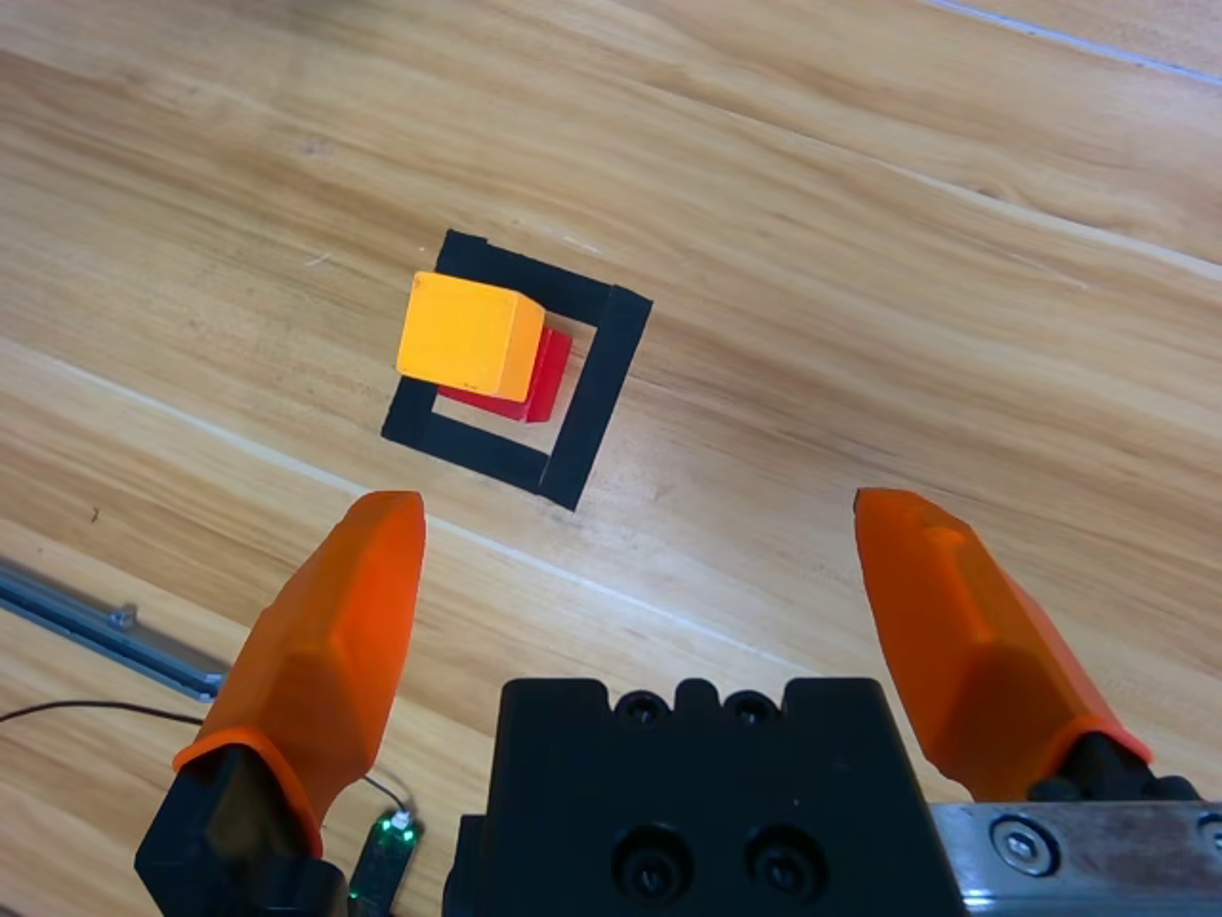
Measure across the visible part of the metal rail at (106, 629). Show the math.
Physical size ≈ 2.4 cm
Edges: (97, 651), (118, 606)
Apparent size = sqrt((118 - 97)^2 + (651 - 606)^2) = 50 px
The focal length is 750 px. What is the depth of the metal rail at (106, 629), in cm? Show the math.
Depth = focal length * physical size / apparent size = 750 * 2.4 / 50 = 36.0 cm
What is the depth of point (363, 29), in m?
0.35
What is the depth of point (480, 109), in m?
0.34
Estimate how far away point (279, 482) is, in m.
0.37
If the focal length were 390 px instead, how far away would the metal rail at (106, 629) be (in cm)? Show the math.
Depth = focal length * physical size / apparent size = 390 * 2.4 / 50 = 18.7 cm
